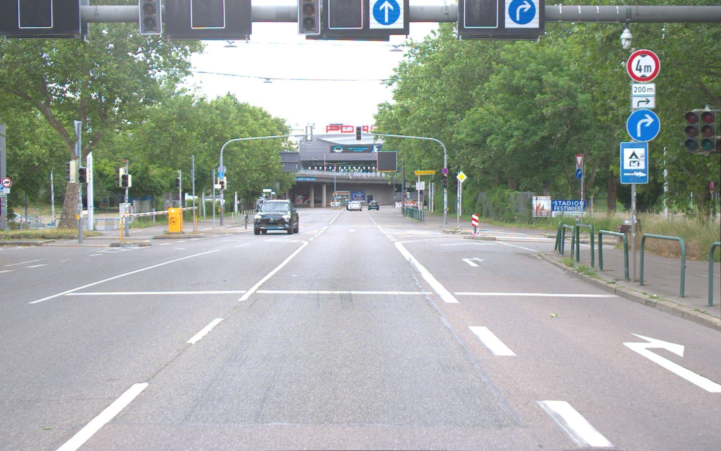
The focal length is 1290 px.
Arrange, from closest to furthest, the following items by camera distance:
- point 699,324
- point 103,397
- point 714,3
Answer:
point 103,397
point 699,324
point 714,3

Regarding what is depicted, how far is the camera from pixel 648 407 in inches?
386

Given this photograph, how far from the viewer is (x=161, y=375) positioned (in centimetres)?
1122

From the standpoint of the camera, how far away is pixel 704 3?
30.9 metres

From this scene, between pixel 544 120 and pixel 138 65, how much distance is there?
27.9 m

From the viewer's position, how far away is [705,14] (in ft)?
88.5

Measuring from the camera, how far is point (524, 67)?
7625cm

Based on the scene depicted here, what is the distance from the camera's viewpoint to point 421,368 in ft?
39.0

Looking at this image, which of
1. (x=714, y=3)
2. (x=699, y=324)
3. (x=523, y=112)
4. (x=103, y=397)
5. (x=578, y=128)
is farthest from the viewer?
(x=523, y=112)

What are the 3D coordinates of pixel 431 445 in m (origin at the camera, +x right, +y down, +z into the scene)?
(0.46, 1.39, 8.04)

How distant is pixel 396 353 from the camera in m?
13.0

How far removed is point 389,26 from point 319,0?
154 cm

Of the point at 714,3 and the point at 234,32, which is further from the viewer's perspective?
the point at 714,3

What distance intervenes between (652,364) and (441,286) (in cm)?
1083

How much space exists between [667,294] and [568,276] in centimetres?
617

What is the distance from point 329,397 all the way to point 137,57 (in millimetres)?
50130

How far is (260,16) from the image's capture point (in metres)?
26.7

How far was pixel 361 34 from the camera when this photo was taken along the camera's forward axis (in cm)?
2678

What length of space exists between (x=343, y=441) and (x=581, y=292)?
48.3ft

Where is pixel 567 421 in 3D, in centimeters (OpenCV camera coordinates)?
(146, 139, 899)

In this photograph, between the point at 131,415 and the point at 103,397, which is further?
the point at 103,397

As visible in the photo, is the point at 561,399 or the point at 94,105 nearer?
the point at 561,399

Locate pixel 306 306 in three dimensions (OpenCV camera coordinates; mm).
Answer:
(-754, 1249, 18992)
